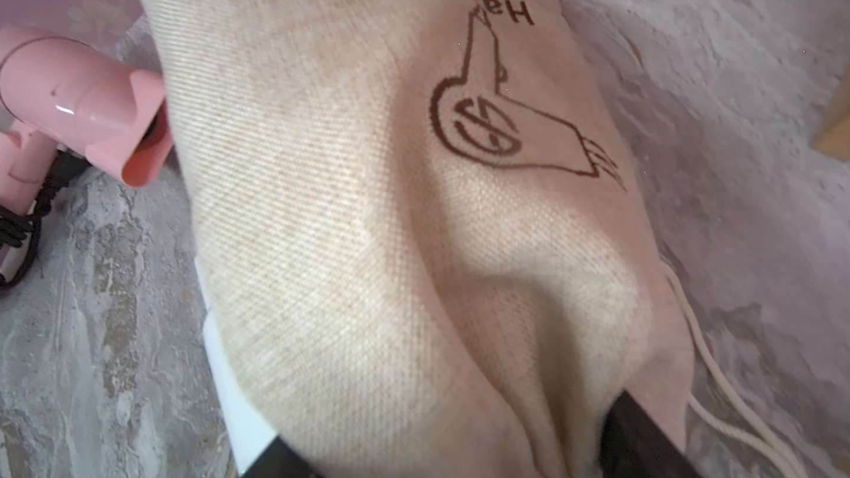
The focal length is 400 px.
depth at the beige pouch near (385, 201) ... 7 centimeters
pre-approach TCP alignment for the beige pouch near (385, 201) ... left by 1 centimeter; up by 5 centimeters
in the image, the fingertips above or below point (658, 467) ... above
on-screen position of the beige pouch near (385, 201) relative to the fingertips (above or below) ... above
